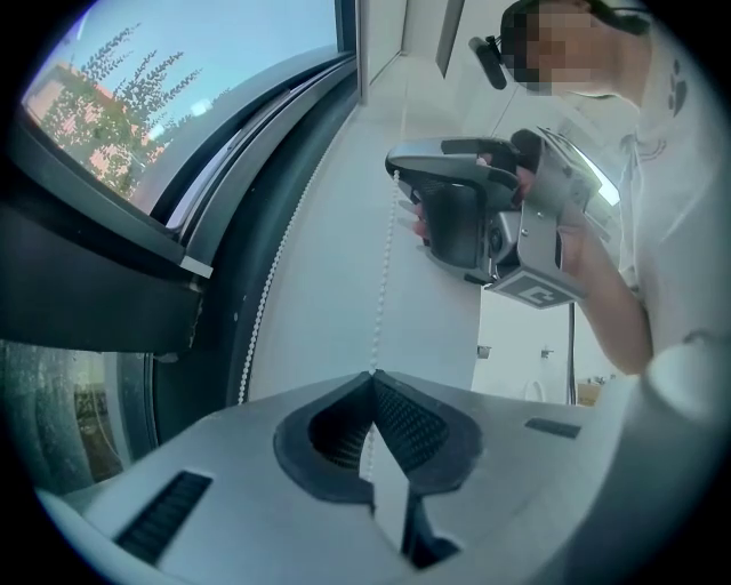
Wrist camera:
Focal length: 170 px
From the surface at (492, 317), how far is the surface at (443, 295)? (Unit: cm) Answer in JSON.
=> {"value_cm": 197.1}
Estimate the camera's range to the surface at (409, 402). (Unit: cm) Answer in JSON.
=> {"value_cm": 7.1}
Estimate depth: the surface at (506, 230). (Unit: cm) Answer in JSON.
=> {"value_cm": 8.6}
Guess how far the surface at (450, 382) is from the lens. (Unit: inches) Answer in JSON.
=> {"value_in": 5.7}
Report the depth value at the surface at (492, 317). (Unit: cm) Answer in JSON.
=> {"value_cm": 162.7}
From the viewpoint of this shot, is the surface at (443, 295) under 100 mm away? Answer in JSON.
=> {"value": false}
